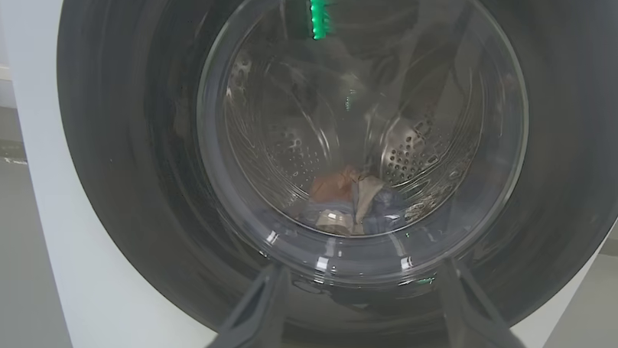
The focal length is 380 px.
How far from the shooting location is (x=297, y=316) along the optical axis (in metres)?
0.370

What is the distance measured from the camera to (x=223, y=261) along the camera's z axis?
0.360m

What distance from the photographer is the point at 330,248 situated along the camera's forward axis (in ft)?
1.326

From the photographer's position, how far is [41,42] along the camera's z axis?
31.5cm

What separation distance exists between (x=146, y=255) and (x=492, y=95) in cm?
33.1

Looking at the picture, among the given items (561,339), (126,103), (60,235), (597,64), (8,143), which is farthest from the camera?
(8,143)

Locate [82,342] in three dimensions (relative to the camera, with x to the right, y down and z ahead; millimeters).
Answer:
(-256, 193, 451)

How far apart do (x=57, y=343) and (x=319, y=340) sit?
0.504m

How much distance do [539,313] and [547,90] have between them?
0.908 feet

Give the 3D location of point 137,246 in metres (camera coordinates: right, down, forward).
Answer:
(-0.147, 0.064, 0.346)

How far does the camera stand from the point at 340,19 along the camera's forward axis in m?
0.309

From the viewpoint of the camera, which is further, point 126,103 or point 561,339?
point 561,339

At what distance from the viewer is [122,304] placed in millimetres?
420

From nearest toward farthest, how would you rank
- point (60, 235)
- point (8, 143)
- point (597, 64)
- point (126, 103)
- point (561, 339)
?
1. point (597, 64)
2. point (126, 103)
3. point (60, 235)
4. point (561, 339)
5. point (8, 143)

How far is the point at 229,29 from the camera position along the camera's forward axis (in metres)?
0.309

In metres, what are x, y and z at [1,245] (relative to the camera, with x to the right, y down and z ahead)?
(-0.615, 0.147, 0.832)

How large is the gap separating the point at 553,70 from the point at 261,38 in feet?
0.759

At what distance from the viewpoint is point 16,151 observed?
1.074 m

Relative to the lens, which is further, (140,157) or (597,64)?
(140,157)

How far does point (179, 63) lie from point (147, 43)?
25 millimetres

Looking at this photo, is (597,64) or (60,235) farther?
(60,235)

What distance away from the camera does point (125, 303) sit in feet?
1.372

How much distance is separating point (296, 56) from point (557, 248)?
29.3 cm
